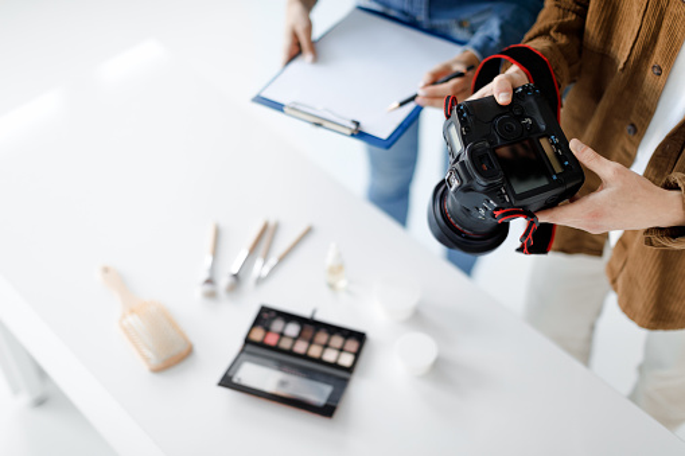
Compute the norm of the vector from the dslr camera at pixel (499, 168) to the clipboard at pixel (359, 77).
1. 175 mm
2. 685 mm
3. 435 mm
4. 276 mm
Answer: 3.
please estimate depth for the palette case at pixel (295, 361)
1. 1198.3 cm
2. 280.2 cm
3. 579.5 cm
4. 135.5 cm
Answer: 4.
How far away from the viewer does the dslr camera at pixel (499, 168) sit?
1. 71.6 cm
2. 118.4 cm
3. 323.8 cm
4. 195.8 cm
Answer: 2.
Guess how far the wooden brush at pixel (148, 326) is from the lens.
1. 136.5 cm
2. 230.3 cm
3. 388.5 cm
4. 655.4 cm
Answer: 1.
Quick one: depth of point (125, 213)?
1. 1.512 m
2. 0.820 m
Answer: 1.
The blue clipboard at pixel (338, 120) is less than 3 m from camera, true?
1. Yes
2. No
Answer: 1.
